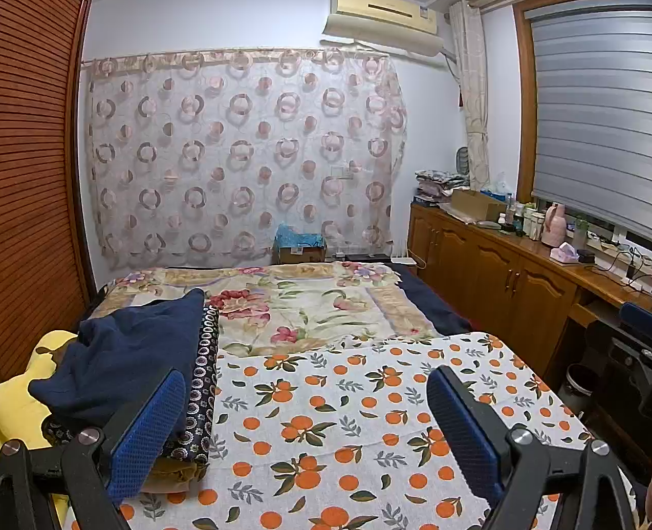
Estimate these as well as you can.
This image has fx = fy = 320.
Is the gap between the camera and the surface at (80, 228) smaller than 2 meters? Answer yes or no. Yes.
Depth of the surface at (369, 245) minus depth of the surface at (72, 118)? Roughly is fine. Roughly 1.5 meters.
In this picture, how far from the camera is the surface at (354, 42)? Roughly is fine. Roughly 1.8 meters.
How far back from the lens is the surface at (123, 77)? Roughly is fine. Roughly 1.5 meters.
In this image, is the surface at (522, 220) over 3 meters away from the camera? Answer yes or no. No.
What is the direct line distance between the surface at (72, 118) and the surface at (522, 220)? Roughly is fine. Roughly 2.3 meters.
